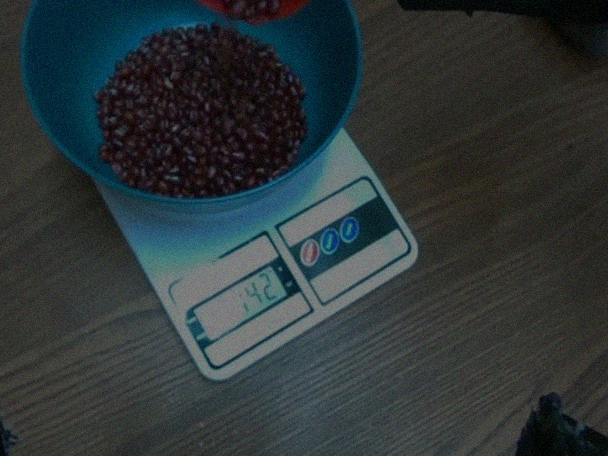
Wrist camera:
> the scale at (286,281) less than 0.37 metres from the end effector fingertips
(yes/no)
yes
